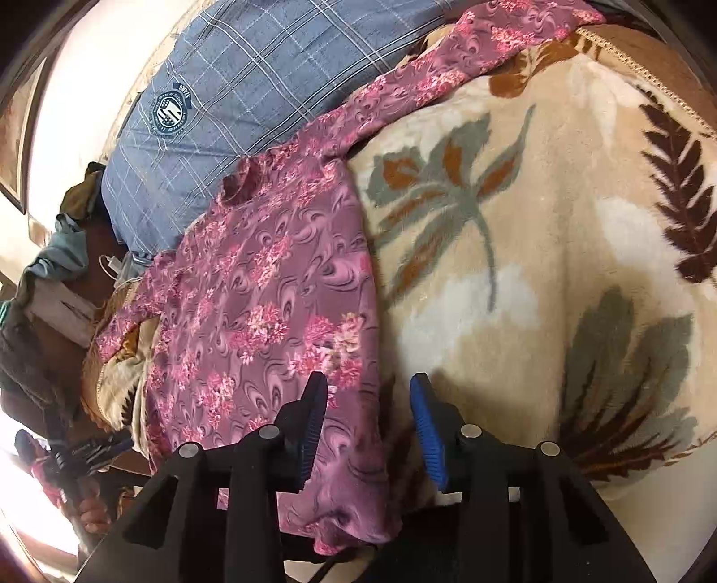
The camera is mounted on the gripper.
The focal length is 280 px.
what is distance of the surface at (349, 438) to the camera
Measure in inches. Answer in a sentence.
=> From the lens, the surface at (349, 438) is about 4.7 inches away.
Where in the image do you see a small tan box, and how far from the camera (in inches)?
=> I can't see the small tan box here.
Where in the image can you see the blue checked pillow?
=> (250, 81)
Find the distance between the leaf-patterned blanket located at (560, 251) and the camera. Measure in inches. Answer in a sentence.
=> The leaf-patterned blanket located at (560, 251) is at a depth of 3.8 inches.
